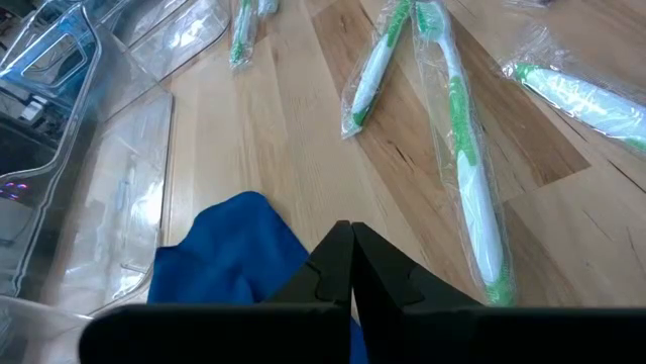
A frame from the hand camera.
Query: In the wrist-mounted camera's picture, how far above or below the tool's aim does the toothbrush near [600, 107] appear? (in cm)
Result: 4.0 centimetres up
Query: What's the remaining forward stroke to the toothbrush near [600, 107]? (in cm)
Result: Roughly 4.1 centimetres
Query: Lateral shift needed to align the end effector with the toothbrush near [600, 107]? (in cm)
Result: 10.4 centimetres right
